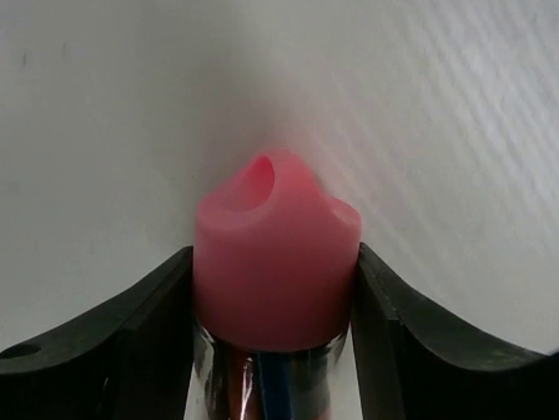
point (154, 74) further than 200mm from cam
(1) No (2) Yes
1
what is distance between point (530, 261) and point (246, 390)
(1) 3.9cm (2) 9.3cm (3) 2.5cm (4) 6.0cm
2
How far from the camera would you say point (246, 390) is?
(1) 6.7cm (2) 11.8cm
2
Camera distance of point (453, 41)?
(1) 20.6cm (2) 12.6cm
2
